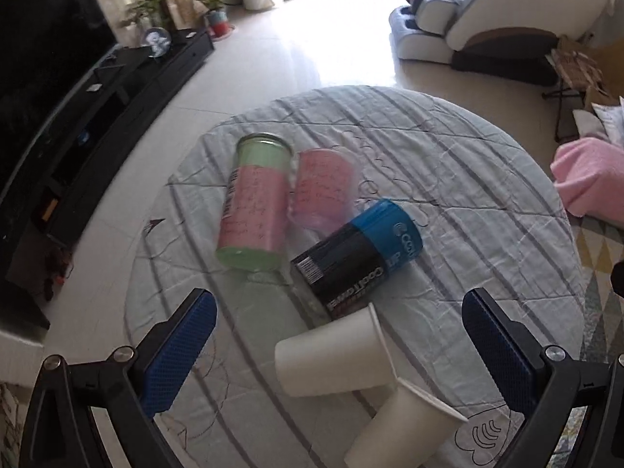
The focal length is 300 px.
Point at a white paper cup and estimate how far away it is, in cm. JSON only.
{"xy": [342, 356], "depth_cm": 20.1}
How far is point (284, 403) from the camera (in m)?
0.231
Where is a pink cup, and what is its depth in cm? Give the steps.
Position in the image: (325, 180)
Endpoints: (295, 187), (354, 195)
Size in pixels = √((354 − 295)² + (195 − 187)²) = 60 px
True size ≈ 6.0 cm
Depth = focal length × true size / size in pixels = 300 × 6.0 / 60 = 30.0 cm
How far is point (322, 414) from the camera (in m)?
0.225
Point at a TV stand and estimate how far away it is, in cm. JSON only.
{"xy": [144, 82], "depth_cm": 133.2}
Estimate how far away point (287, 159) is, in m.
0.314
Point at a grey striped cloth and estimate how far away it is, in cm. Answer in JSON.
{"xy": [486, 210], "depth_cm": 32.1}
